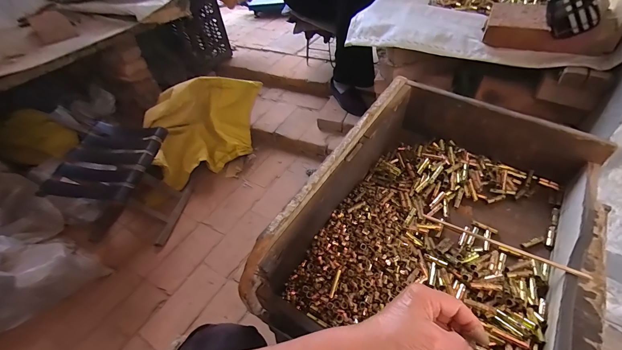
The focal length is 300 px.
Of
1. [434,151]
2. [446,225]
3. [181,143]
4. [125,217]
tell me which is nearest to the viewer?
[446,225]

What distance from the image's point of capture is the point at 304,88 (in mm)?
1467

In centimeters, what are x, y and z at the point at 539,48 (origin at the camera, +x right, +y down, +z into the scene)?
(50.5, -27.8, 65.2)

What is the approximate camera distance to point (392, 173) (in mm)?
552

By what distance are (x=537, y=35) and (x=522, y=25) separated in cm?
3.9

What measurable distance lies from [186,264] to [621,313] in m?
1.115

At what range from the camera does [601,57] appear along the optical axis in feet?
2.028

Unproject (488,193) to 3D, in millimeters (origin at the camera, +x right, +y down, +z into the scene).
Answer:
(321, 34, 535)

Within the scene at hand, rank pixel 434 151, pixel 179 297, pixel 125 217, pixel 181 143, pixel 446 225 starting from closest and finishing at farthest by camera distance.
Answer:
pixel 446 225 → pixel 434 151 → pixel 179 297 → pixel 125 217 → pixel 181 143

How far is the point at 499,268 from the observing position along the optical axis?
0.434 metres

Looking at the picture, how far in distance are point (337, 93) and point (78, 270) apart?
42.46 inches

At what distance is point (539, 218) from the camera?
50.3 cm

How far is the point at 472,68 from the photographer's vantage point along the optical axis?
2.804ft

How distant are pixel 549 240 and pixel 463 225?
127 mm

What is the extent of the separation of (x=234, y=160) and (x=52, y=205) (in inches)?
23.01

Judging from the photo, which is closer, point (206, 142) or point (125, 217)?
point (125, 217)

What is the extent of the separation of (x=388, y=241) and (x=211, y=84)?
0.904 meters

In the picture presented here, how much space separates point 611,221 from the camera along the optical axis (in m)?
0.638

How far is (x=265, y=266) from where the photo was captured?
354mm

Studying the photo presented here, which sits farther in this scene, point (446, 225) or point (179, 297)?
point (179, 297)

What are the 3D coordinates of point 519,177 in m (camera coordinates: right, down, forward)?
(0.390, 0.004, 0.552)

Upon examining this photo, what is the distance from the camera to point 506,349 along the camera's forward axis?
36.8 cm
